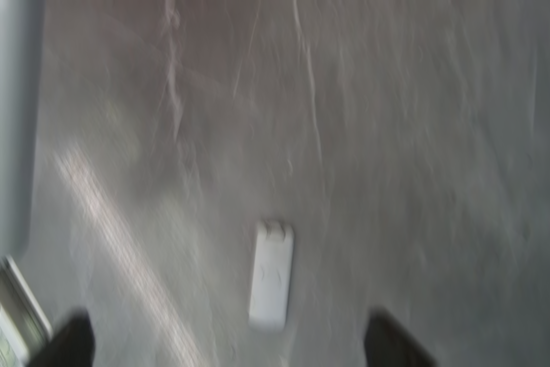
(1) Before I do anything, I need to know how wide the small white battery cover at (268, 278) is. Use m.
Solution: 0.025
